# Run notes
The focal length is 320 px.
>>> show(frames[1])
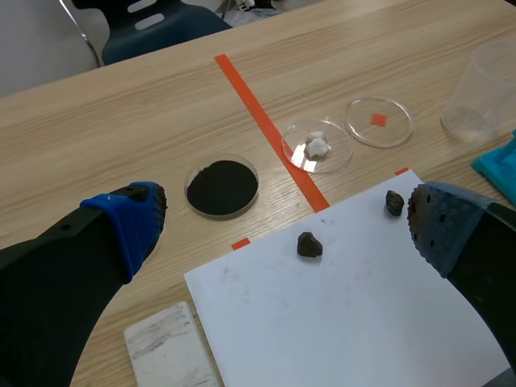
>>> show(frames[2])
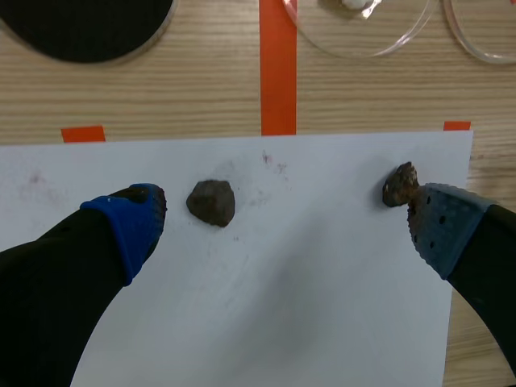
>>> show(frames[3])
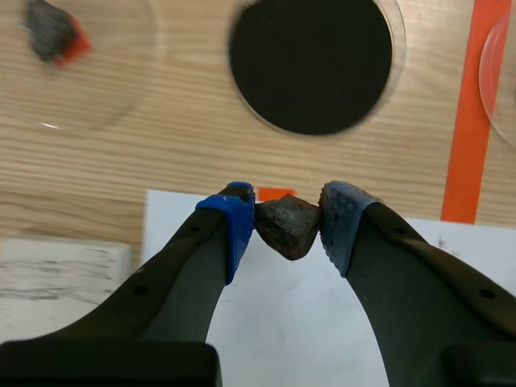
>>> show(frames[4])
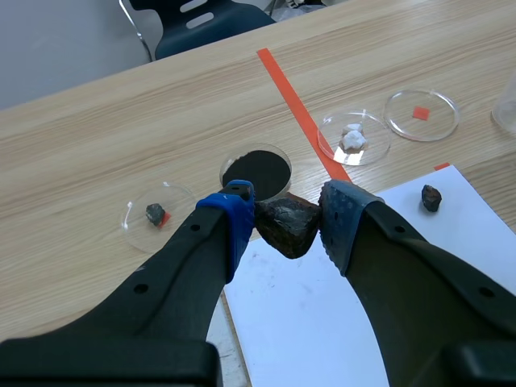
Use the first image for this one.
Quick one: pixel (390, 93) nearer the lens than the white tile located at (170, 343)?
no
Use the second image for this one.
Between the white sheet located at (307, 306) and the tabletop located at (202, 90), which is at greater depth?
white sheet
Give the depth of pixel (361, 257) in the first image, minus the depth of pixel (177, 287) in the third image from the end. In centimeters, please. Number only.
14.5
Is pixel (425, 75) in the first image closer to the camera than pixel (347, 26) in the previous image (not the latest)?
no
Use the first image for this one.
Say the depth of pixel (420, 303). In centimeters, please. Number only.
30.5
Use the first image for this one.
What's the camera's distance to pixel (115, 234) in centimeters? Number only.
8.9
